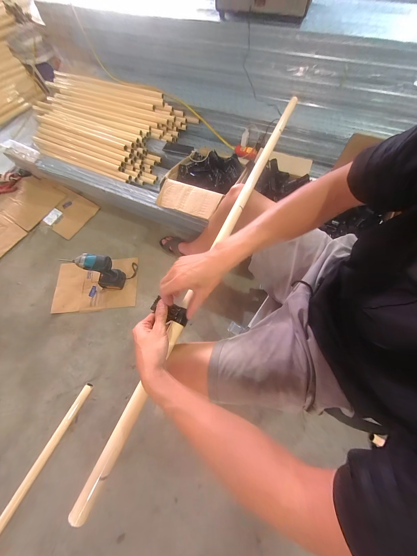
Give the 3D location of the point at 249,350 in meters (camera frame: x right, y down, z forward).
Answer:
(0.081, 0.144, 0.399)

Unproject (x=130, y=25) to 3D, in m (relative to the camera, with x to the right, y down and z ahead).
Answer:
(-0.388, -1.250, 0.995)

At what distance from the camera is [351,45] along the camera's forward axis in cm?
83.1

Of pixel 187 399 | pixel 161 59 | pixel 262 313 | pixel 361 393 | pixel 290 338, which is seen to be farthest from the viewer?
pixel 161 59

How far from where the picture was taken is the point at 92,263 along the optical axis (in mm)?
772

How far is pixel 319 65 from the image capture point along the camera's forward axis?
0.894 m

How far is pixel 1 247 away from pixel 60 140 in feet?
2.171

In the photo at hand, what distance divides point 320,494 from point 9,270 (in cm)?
145.1

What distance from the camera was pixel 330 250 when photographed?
0.476m

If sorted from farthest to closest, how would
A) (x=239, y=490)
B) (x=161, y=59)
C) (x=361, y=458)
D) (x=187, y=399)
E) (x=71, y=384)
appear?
(x=161, y=59)
(x=71, y=384)
(x=187, y=399)
(x=239, y=490)
(x=361, y=458)

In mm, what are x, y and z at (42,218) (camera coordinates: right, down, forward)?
(-967, -346, 1169)

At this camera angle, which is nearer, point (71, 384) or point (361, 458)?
point (361, 458)

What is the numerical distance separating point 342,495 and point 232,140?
4.568 ft

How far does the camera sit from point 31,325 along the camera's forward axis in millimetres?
936

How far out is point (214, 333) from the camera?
901 millimetres

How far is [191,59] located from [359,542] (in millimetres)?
1616

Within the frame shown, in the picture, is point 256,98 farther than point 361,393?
Yes

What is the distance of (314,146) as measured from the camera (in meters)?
1.040

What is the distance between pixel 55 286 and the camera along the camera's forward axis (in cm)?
100.2

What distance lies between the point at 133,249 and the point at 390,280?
3.422 feet

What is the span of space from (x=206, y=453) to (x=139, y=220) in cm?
110.4

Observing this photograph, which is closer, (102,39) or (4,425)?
(4,425)

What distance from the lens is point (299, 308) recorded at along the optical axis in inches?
16.40
